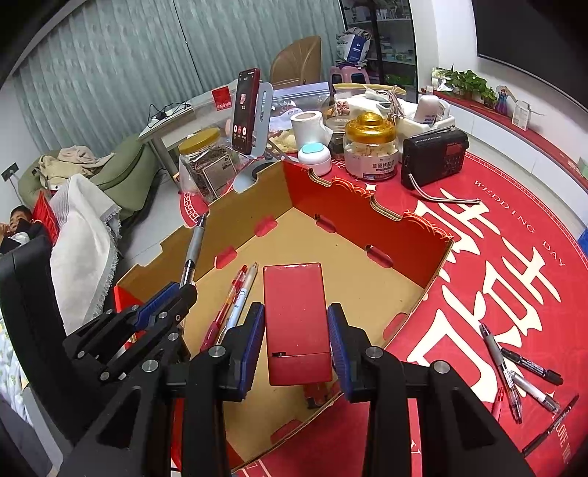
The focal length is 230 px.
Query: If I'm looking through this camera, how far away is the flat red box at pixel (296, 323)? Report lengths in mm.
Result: That's 116 mm.
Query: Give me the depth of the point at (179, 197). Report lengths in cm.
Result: Looks like 139 cm.
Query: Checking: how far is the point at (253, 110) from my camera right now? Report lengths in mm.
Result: Its depth is about 329 mm.
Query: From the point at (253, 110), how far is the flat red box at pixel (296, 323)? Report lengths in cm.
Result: They're about 36 cm apart.
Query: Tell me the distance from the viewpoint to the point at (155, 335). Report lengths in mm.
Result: Estimated at 113 mm.
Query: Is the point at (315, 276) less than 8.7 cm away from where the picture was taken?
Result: no
